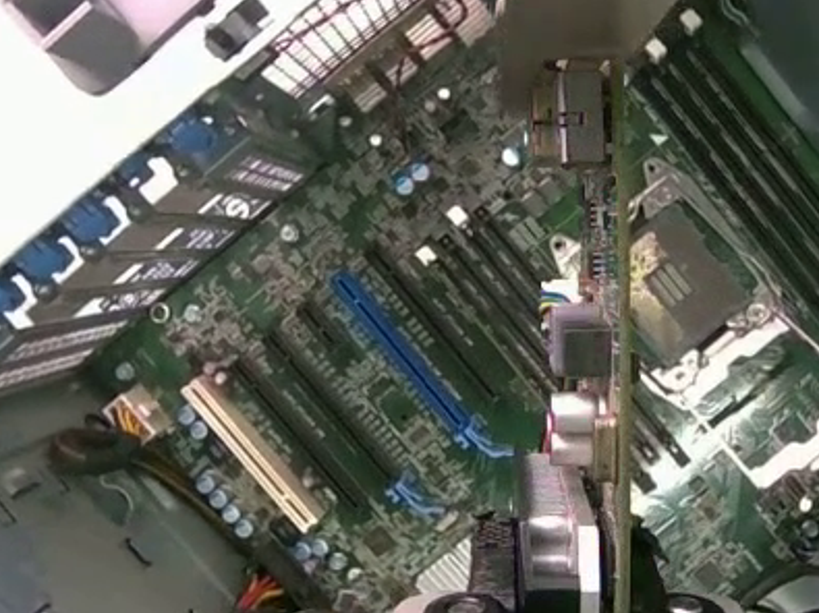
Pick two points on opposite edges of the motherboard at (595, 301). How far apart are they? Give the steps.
Actual span ≈ 31.9 cm
Endpoints: (236, 534), (817, 158)
Span in the image = √((817 − 236)² + (534 − 158)²) = 692 px
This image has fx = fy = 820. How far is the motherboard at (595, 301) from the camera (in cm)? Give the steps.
Depth = focal length × actual span ÷ span in the image = 820 × 31.9 ÷ 692 = 37.8 cm
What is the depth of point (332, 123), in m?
0.366
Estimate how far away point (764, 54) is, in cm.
36.4
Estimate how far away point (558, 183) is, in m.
0.373
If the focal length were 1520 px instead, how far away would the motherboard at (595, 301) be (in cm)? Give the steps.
Depth = focal length × actual span ÷ span in the image = 1520 × 31.9 ÷ 692 = 70.1 cm
